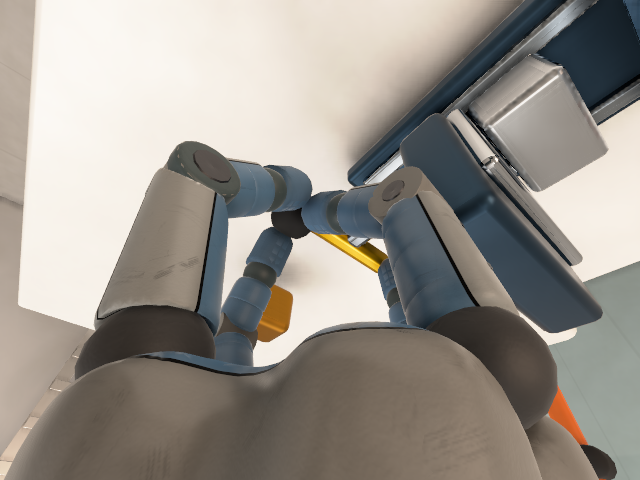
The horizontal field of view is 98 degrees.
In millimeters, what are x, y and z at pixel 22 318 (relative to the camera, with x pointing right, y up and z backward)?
(-1364, -360, -1285)

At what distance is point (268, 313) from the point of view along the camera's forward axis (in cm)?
30.2

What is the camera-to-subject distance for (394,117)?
0.725ft

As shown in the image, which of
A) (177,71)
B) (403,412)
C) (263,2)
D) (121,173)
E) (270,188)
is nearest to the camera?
(403,412)

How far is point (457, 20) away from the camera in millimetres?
177

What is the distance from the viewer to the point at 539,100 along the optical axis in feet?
0.47

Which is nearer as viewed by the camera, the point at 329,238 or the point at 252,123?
the point at 329,238

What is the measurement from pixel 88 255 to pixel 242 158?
0.27 meters

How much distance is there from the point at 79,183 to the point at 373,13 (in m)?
0.31

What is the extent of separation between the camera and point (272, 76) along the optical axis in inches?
8.09

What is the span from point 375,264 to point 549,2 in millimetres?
170

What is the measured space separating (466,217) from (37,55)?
0.31 metres

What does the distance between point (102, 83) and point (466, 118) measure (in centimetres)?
26.0

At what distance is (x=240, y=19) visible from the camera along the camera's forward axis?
18.3 cm

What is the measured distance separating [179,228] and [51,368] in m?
1.77

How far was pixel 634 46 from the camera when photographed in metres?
0.16

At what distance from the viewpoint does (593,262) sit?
320mm

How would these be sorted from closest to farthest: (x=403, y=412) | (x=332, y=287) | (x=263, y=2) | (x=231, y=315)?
(x=403, y=412) < (x=231, y=315) < (x=263, y=2) < (x=332, y=287)

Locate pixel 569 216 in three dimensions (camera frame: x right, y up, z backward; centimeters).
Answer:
(24.7, 2.3, -27.7)

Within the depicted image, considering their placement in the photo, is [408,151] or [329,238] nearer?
[408,151]

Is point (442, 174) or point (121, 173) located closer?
point (442, 174)

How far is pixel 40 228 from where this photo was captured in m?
0.33

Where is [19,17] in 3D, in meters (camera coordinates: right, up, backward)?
(-0.995, 0.737, -0.928)
